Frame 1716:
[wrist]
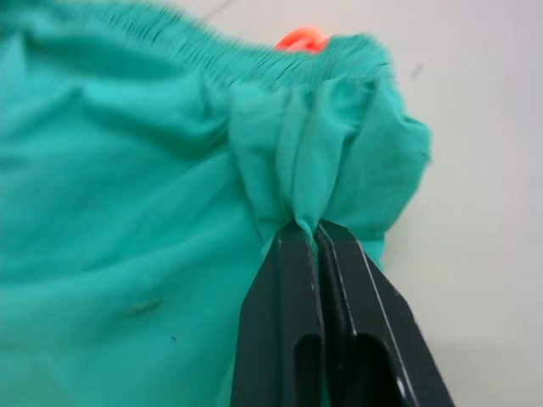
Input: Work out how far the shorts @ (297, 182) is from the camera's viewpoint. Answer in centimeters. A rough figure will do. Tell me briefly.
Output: 9 centimetres, roughly.
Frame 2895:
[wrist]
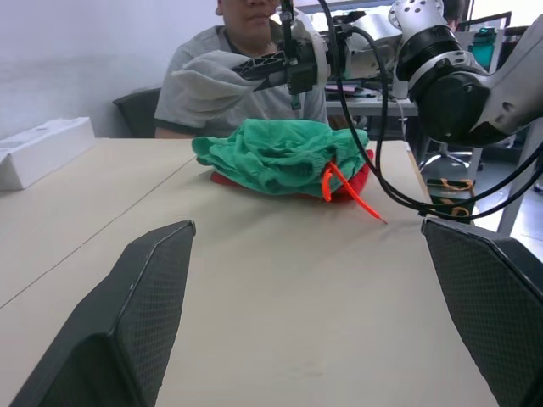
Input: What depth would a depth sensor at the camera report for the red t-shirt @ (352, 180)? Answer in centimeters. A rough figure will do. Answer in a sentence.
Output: It's roughly 44 centimetres from the lens.
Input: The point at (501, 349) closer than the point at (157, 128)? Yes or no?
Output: Yes
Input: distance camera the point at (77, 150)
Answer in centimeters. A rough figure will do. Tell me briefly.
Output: Depth: 71 centimetres.
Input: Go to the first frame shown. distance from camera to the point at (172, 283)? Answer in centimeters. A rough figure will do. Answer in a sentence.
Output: The camera is 10 centimetres from the point at (172, 283).
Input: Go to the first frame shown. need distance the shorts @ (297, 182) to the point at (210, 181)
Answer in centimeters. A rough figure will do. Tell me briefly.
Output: About 3 centimetres, straight-line.
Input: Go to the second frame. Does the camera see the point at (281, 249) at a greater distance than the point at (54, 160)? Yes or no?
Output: No
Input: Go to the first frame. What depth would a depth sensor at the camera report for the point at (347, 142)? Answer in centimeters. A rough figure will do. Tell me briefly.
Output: Roughly 10 centimetres.
